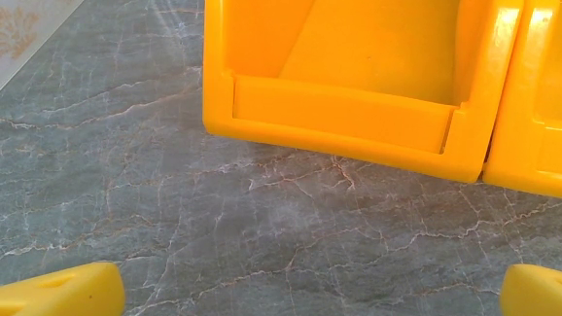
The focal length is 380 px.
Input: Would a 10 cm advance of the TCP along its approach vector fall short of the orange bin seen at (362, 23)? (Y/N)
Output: Y.
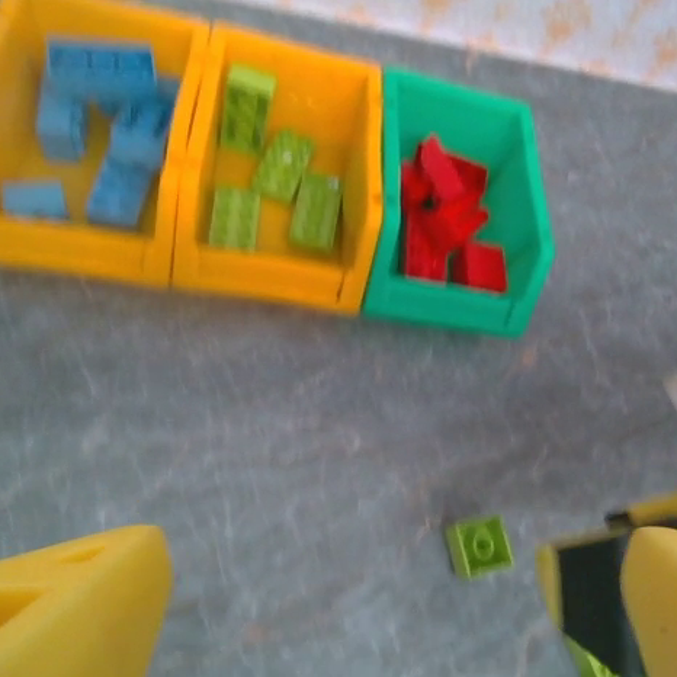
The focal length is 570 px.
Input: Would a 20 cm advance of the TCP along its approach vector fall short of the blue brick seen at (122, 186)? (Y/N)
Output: Y.
